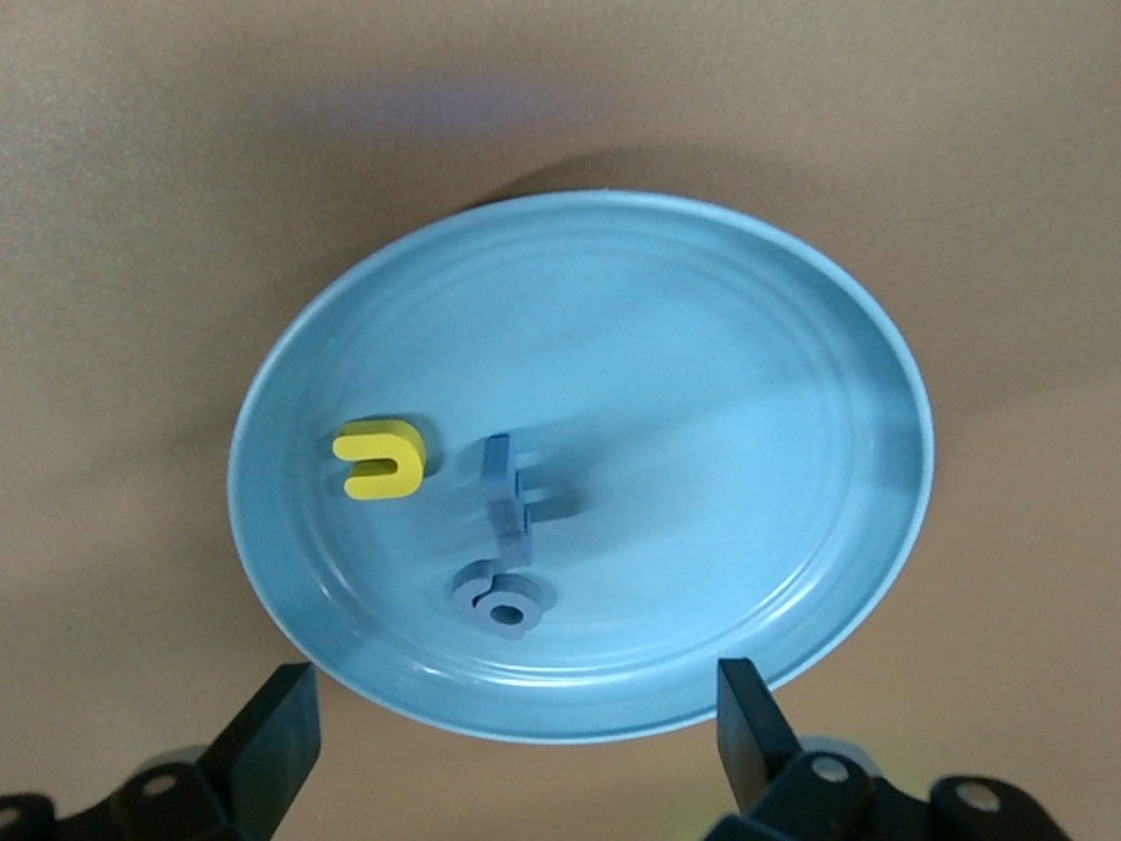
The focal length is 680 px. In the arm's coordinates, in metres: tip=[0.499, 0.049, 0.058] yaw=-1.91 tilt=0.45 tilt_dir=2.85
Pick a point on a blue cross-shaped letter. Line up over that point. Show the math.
Blue cross-shaped letter: at (510, 498)
Where the gripper would land: (522, 532)
Error right in the image ≈ -0.003 m
Error up in the image ≈ 0.014 m
Image right, in the arm's axes = (cos(yaw), sin(yaw)) = (cos(-1.91), sin(-1.91)) = (-0.333, -0.943)
Image up, in the arm's axes = (-sin(yaw), cos(yaw)) = (0.943, -0.333)
Move = error right × image right + error up × image up = -0.003 × (-0.333, -0.943) + 0.014 × (0.943, -0.333) = (0.014, -0.002) m
Goal = tip + move = (0.499, 0.049) + (0.014, -0.002) = (0.513, 0.047) m
Distance to move = √(0.014² + (-0.002)²) = 0.014 m
Lined up already (within 0.02 m)? 0.014 < 0.02, so yes
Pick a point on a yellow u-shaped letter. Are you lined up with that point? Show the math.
Yellow u-shaped letter: at (380, 461)
Where the gripper would land: (522, 532)
Error right in the image ≈ -0.041 m
Error up in the image ≈ 0.023 m
Image right, in the arm's axes = (cos(yaw), sin(yaw)) = (cos(-1.91), sin(-1.91)) = (-0.333, -0.943)
Image up, in the arm's axes = (-sin(yaw), cos(yaw)) = (0.943, -0.333)
Move = error right × image right + error up × image up = -0.041 × (-0.333, -0.943) + 0.023 × (0.943, -0.333) = (0.035, 0.031) m
Goal = tip + move = (0.499, 0.049) + (0.035, 0.031) = (0.534, 0.080) m
Distance to move = √(0.035² + 0.031²) = 0.047 m
Lined up (within 0.02 m)? 0.047 ≥ 0.02, so no
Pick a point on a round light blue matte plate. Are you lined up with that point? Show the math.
Round light blue matte plate: at (839, 349)
Where the gripper would land: (522, 532)
Error right in the image ≈ 0.087 m
Error up in the image ≈ 0.057 m
Image right, in the arm's axes = (cos(yaw), sin(yaw)) = (cos(-1.91), sin(-1.91)) = (-0.333, -0.943)
Image up, in the arm's axes = (-sin(yaw), cos(yaw)) = (0.943, -0.333)
Move = error right × image right + error up × image up = 0.087 × (-0.333, -0.943) + 0.057 × (0.943, -0.333) = (0.025, -0.101) m
Goal = tip + move = (0.499, 0.049) + (0.025, -0.101) = (0.524, -0.052) m
Distance to move = √(0.025² + (-0.101)²) = 0.104 m
Lined up (within 0.02 m)? 0.104 ≥ 0.02, so no
